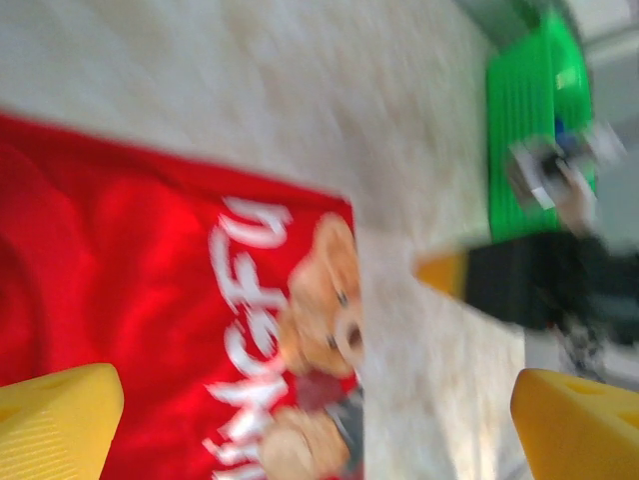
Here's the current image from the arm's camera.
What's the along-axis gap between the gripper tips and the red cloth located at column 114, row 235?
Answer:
The red cloth located at column 114, row 235: 126 millimetres.
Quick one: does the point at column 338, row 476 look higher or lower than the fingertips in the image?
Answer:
In the image, the point at column 338, row 476 appears lower than the fingertips.
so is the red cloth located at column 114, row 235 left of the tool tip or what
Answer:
yes
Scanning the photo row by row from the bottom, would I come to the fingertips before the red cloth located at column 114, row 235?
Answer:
Yes.
